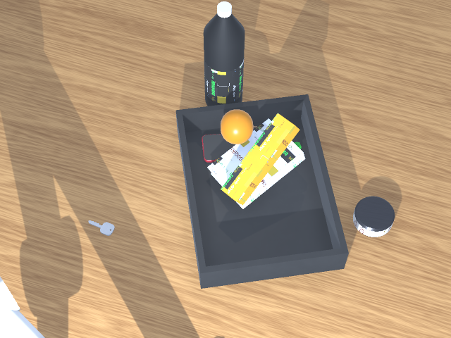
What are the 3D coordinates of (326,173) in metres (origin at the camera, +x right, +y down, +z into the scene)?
(0.214, 0.010, 1.746)

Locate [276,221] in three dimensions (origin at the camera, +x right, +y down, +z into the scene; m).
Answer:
(0.109, 0.112, 1.766)

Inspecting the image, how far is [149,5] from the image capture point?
2.093 meters

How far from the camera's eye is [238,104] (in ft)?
6.035

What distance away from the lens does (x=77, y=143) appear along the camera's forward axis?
1.872 m

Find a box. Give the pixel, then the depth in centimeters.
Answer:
(260, 159), 170.3 centimeters

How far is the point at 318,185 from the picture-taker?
1807 millimetres

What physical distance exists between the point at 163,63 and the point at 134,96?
120 millimetres

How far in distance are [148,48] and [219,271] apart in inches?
25.82

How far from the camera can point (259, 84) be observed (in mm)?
1964

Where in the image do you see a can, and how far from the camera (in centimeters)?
[373, 216], 173.8 centimeters

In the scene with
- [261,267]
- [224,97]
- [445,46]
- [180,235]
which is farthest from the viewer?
[445,46]

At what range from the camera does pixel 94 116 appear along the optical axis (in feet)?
6.272

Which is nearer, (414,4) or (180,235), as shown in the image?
(180,235)

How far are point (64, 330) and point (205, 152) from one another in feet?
1.634

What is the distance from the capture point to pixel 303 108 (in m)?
1.865

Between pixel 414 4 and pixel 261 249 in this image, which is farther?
pixel 414 4

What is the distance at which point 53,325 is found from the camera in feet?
5.391

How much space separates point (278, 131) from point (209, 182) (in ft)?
0.701
